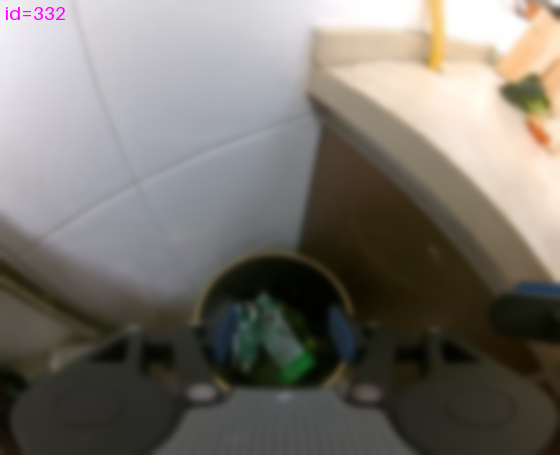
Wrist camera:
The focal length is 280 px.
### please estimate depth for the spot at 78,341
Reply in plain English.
It's roughly 34.0 cm from the lens.

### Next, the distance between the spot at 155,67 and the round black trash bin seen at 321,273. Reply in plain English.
Estimated: 35.2 cm.

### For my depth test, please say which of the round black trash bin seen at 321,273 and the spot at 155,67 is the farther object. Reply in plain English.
The round black trash bin seen at 321,273 is farther.

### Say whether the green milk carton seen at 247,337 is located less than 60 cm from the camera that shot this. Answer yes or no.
yes

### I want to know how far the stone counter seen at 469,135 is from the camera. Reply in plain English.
I'd say 20.4 cm.

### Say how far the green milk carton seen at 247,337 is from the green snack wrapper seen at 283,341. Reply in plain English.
The distance is about 6.6 cm.

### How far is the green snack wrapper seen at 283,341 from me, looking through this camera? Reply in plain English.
Looks like 46.5 cm.

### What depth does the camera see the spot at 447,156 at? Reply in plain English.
Its depth is about 18.1 cm.

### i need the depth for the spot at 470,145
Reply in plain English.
The spot at 470,145 sits about 19.4 cm away.

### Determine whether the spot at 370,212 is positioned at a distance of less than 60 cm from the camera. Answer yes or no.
yes

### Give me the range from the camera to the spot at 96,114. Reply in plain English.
It's roughly 17.5 cm from the lens.

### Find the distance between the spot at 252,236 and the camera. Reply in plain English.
45.3 cm from the camera.

